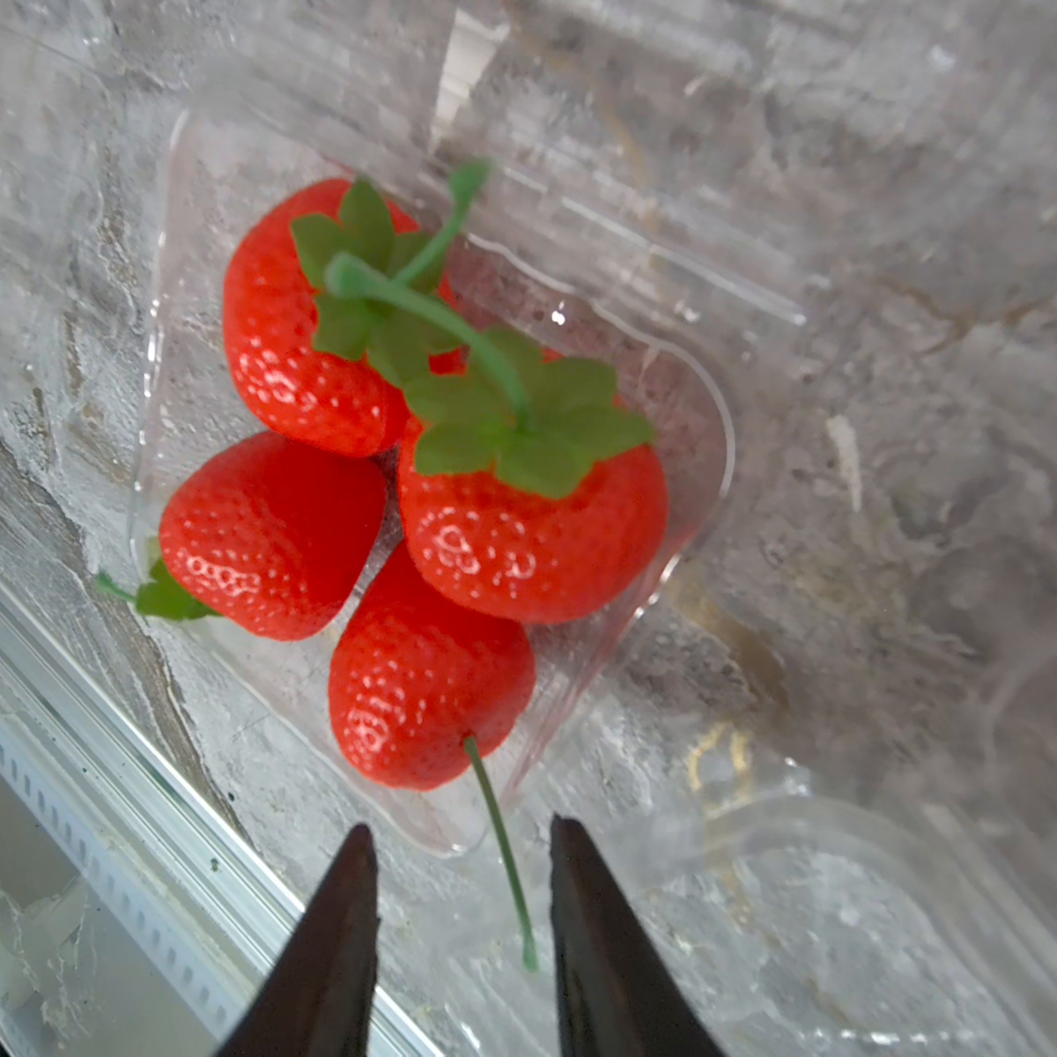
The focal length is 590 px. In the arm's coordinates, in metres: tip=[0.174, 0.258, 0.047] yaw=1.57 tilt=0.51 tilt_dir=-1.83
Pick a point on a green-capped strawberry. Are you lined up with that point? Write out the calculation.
Green-capped strawberry: pixel (302, 336)
Where the gripper would land: (561, 717)
Gap right in the picture ~ -0.028 m
Gap up in the picture ~ 0.075 m
Picture right, in the arm's axes = (cos(yaw), sin(yaw)) = (cos(1.57), sin(1.57)) = (0.001, 1.000)
Picture up, in the arm's axes = (-sin(yaw), cos(yaw)) = (-1.000, 0.001)
Move = gap right * picture right + gap up * picture up = -0.028 * (0.001, 1.000) + 0.075 * (-1.000, 0.001) = (-0.075, -0.028) m
Target = tip + move = (0.174, 0.258) + (-0.075, -0.028) = (0.099, 0.230) m
Length of the move = sqrt((-0.075)**2 + (-0.028)**2) = 0.080 m
Lined up (within 0.02 m)? 0.080 >= 0.02, so no
